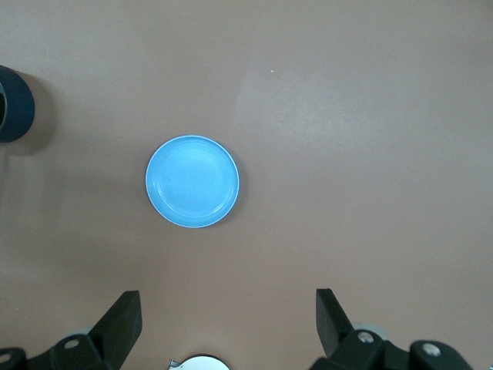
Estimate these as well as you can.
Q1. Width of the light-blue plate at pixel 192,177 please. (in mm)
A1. About 198 mm.

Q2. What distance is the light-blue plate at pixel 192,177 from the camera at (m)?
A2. Approximately 0.643 m.

